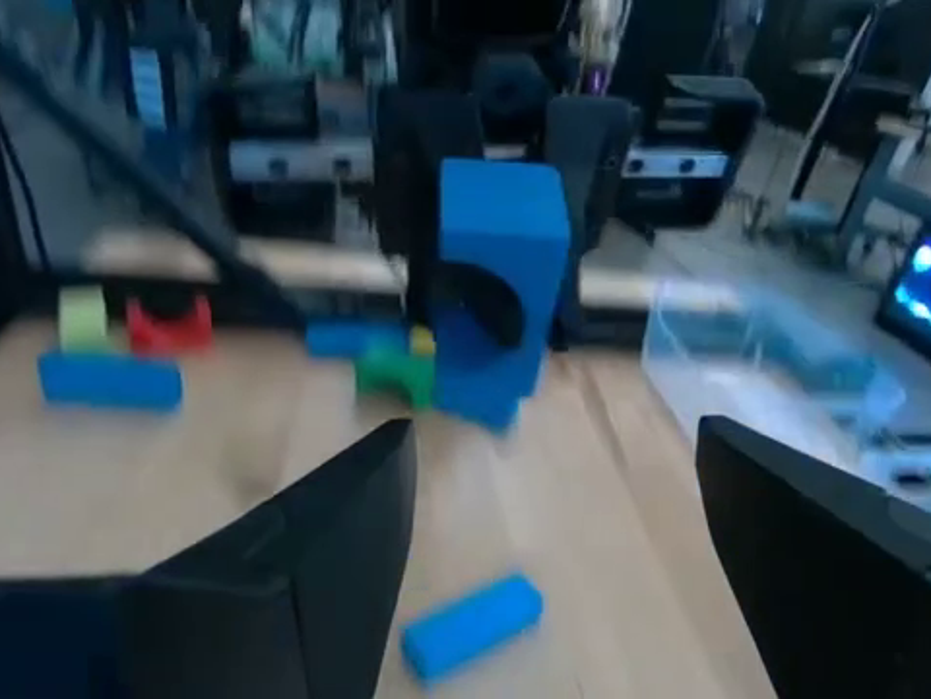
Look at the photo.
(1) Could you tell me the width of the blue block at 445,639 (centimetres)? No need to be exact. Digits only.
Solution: 3
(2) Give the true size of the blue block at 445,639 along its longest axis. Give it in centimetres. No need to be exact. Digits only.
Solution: 8
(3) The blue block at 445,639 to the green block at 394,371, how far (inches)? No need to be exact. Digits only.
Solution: 9
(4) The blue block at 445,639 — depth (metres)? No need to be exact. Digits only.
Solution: 0.31
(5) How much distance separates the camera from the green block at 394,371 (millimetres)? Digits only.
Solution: 497
